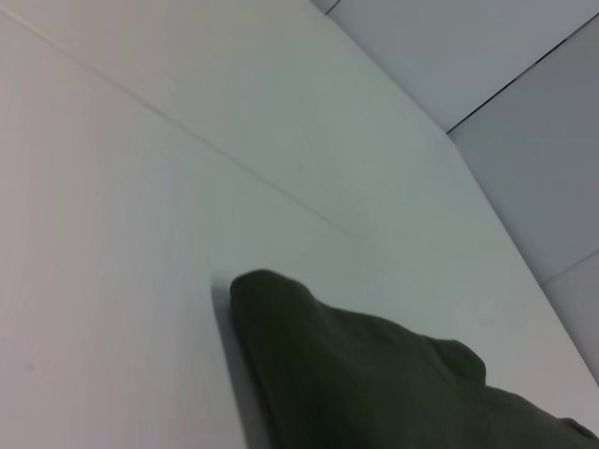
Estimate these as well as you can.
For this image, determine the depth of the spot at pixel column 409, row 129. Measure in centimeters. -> 89.9 centimeters
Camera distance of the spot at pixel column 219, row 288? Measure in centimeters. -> 27.0 centimeters
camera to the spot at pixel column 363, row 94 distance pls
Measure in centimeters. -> 79.8 centimeters
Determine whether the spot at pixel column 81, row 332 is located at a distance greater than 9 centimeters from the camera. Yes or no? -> Yes
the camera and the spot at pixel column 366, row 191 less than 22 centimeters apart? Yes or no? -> No
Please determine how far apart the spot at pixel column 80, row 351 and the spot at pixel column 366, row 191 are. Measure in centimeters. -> 38.3 centimeters
